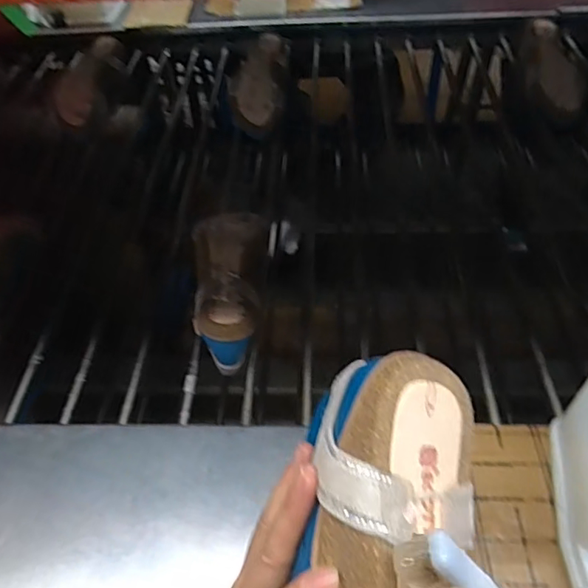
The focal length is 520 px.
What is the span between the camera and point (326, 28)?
46.84 inches

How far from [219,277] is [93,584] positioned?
1.067 ft

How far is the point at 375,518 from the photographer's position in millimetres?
211

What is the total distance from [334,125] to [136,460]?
0.837 metres

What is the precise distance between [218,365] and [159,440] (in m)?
0.116

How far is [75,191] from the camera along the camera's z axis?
2.771 feet

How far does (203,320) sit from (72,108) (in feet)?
2.002

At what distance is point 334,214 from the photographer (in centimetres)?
113.8

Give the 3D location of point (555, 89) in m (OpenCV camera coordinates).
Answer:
(0.436, -0.341, 0.873)

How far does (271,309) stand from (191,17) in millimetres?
694

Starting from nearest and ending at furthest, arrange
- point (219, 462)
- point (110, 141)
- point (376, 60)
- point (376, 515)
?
point (376, 515) < point (219, 462) < point (110, 141) < point (376, 60)

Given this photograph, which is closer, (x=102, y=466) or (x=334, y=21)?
(x=102, y=466)

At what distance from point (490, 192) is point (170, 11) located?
83.4 centimetres

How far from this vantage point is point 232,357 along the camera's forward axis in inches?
22.81

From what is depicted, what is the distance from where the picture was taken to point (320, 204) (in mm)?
1147

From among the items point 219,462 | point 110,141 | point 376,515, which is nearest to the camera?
point 376,515

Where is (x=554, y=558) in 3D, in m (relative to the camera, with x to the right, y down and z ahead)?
(0.197, 0.201, 0.396)

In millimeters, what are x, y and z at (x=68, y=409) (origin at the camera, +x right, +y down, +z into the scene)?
(-246, 126, 569)

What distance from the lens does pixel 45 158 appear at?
0.869 metres

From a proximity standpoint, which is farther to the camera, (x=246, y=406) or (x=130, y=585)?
(x=246, y=406)

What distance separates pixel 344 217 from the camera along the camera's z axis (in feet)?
3.730

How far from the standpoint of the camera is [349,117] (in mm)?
1090

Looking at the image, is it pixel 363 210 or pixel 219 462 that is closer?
pixel 219 462
